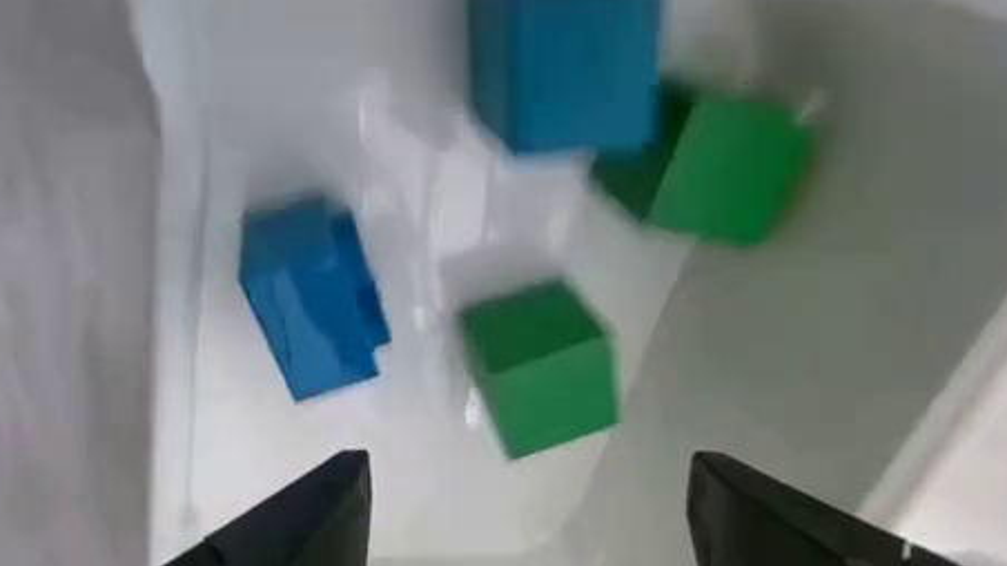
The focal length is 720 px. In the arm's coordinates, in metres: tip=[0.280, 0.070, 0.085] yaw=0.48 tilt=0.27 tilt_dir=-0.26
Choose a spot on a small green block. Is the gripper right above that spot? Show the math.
Small green block: at (535, 337)
Where the gripper would land: (437, 261)
Error right in the image ~ 0.021 m
Error up in the image ~ -0.014 m
Image right, in the arm's axes = (cos(yaw), sin(yaw)) = (cos(0.48), sin(0.48)) = (0.887, 0.462)
Image up, in the arm's axes = (-sin(yaw), cos(yaw)) = (-0.462, 0.887)
Move = error right * image right + error up * image up = 0.021 * (0.887, 0.462) + (-0.014) * (-0.462, 0.887) = (0.025, -0.003) m
Target = tip + move = (0.280, 0.070) + (0.025, -0.003) = (0.305, 0.067) m
Length of the move = sqrt(0.025**2 + (-0.003)**2) = 0.025 m
Lined up (within 0.02 m)? 0.025 >= 0.02, so no
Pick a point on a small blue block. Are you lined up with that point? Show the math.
Small blue block: at (308, 281)
Where the gripper would land: (437, 261)
Error right in the image ~ -0.031 m
Error up in the image ~ 0.014 m (measured parallel to the ground, though from here the point appears below the landing spot)
Image right, in the arm's axes = (cos(yaw), sin(yaw)) = (cos(0.48), sin(0.48)) = (0.887, 0.462)
Image up, in the arm's axes = (-sin(yaw), cos(yaw)) = (-0.462, 0.887)
Move = error right * image right + error up * image up = -0.031 * (0.887, 0.462) + 0.014 * (-0.462, 0.887) = (-0.034, -0.002) m
Target = tip + move = (0.280, 0.070) + (-0.034, -0.002) = (0.246, 0.068) m
Length of the move = sqrt((-0.034)**2 + (-0.002)**2) = 0.034 m
Lined up (within 0.02 m)? 0.034 >= 0.02, so no
